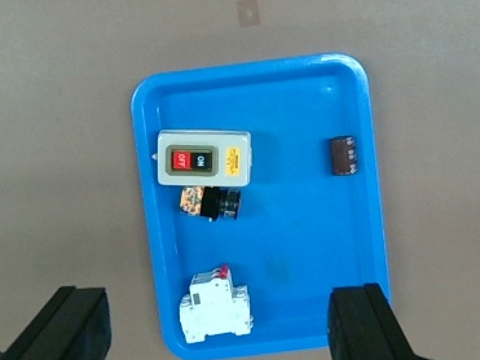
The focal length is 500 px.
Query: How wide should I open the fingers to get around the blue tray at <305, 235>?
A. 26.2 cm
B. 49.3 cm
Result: A
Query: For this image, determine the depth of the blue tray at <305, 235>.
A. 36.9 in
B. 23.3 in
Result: B
